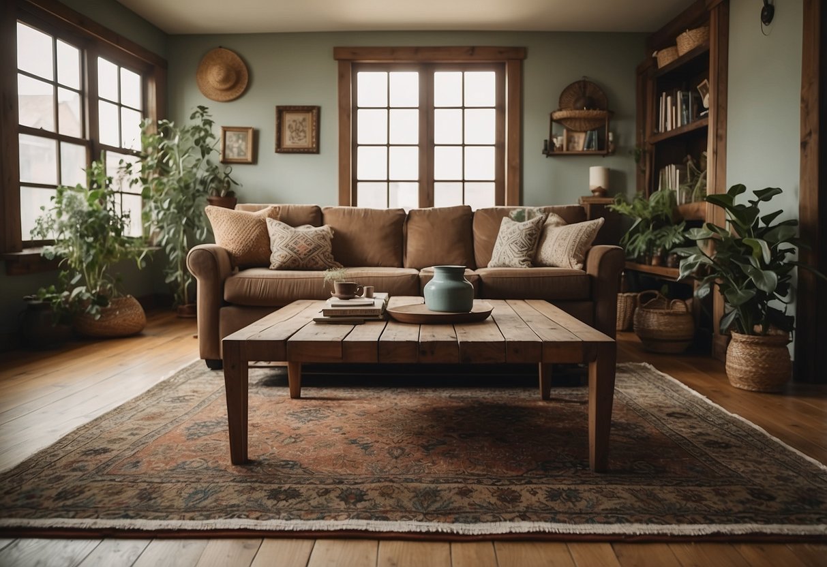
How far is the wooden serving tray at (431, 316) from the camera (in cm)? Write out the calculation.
Edges: (387, 313), (492, 313)
True size ≈ 37.5 cm
Size in the image = 492 − 387 = 105 px
Focal length ≈ 600 px
Distance = focal length × true size / size in the image = 600 × 37.5 / 105 = 214.3 cm
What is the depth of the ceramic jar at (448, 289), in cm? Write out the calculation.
Edges: (423, 290), (474, 290)
True size ≈ 18.9 cm
Size in the image = 474 − 423 = 51 px
Distance = focal length × true size / size in the image = 600 × 18.9 / 51 = 222.4 cm
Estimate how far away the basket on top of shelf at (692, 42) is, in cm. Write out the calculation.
Edges: (676, 47), (709, 29)
True size ≈ 27.2 cm
Size in the image = √((709 − 676)² + (47 − 29)²) = 38 px
Distance = focal length × true size / size in the image = 600 × 27.2 / 38 = 429.5 cm
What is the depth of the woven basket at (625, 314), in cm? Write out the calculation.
Edges: (628, 292), (622, 331)
True size ≈ 30.8 cm
Size in the image = √((628 − 622)² + (331 − 292)²) = 39 px
Distance = focal length × true size / size in the image = 600 × 30.8 / 39 = 473.8 cm
